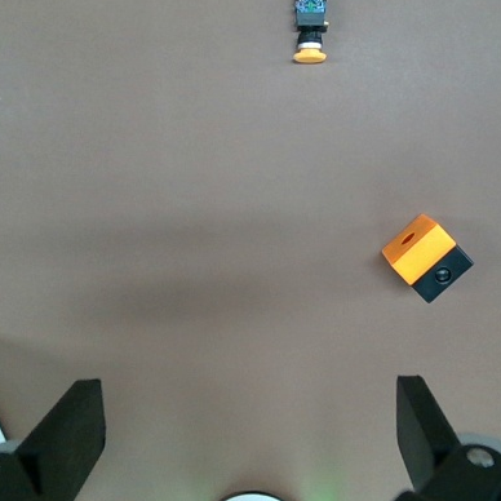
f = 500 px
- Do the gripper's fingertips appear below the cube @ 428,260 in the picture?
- yes
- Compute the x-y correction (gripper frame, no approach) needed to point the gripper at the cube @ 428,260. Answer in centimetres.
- right: 18.0 centimetres and down: 5.1 centimetres
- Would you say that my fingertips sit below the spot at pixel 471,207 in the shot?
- yes
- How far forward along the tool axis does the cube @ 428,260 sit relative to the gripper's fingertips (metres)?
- 0.404 metres
